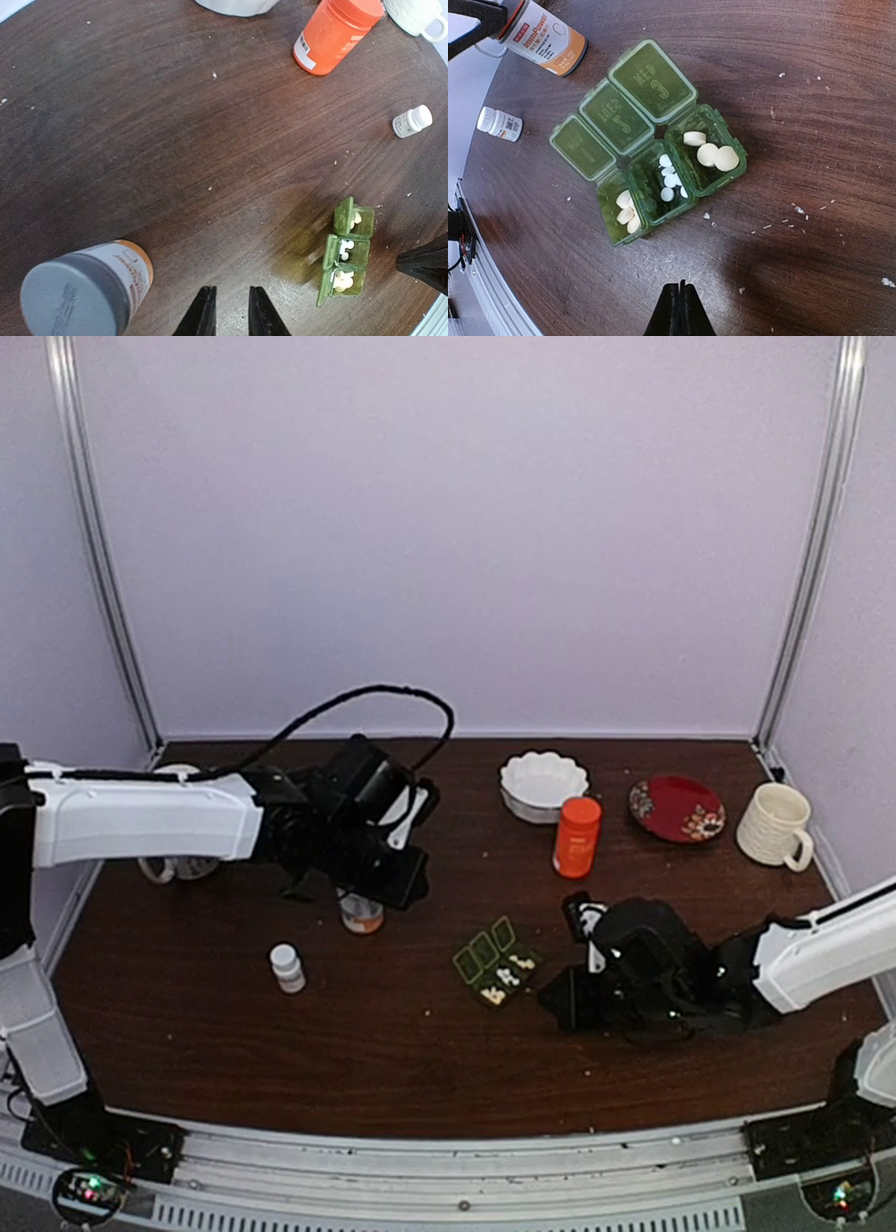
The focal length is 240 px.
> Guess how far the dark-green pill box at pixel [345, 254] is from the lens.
8.2 in
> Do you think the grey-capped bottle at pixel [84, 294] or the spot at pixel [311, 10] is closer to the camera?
the grey-capped bottle at pixel [84, 294]
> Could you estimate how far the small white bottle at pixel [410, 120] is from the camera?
8.7 in
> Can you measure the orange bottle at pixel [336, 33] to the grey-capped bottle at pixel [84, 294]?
10.2 in
